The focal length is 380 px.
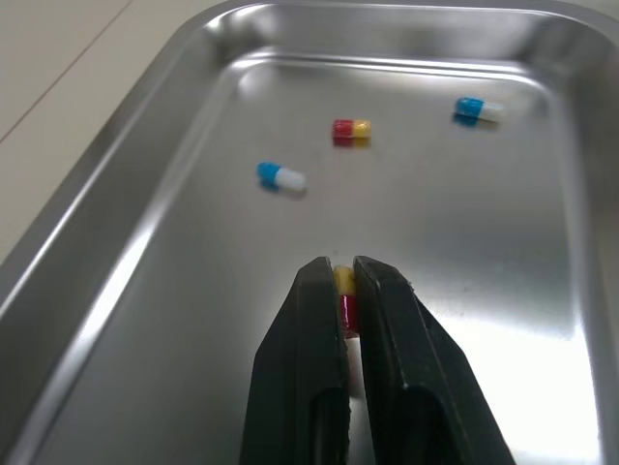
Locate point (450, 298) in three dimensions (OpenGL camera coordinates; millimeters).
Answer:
(46, -22, -126)

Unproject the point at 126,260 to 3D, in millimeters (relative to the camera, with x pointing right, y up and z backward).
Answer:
(-72, -11, -149)

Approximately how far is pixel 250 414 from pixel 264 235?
0.315ft

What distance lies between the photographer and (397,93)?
187mm

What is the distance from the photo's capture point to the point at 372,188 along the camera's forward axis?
6.19 inches

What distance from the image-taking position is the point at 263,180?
166 millimetres

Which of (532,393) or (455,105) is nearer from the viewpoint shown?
(532,393)

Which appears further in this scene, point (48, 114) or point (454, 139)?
point (48, 114)

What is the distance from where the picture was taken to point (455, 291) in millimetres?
128

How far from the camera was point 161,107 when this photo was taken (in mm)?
175

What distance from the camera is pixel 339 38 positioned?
197mm

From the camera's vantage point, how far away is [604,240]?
0.404ft

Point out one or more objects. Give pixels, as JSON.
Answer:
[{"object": "held red-yellow capsule", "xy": [343, 291]}]

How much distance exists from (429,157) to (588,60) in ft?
0.262

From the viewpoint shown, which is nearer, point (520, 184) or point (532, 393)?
point (532, 393)

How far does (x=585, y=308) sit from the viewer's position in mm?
116

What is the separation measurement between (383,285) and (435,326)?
13mm

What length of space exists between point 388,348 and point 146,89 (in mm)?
165
